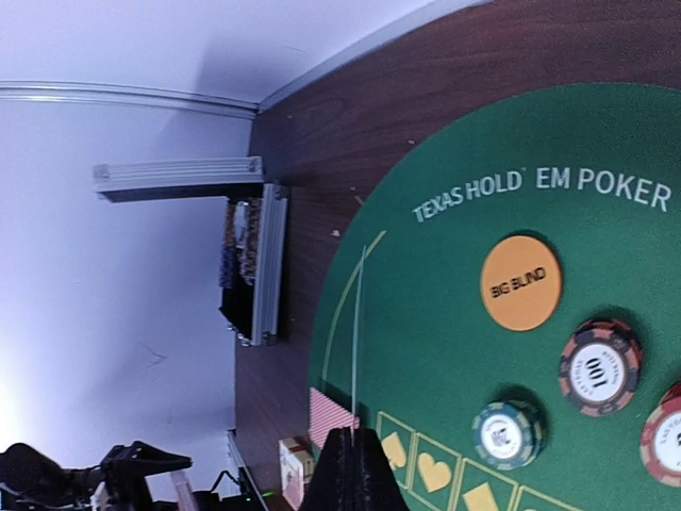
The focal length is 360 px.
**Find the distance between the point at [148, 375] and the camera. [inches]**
About 25.6 inches

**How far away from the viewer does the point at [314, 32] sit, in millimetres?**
About 337 millimetres

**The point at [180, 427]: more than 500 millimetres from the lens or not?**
Yes

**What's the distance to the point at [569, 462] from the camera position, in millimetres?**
About 135 millimetres

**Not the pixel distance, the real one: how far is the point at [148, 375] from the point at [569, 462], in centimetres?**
About 75.0 centimetres

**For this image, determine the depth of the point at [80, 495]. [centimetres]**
About 26.3 centimetres

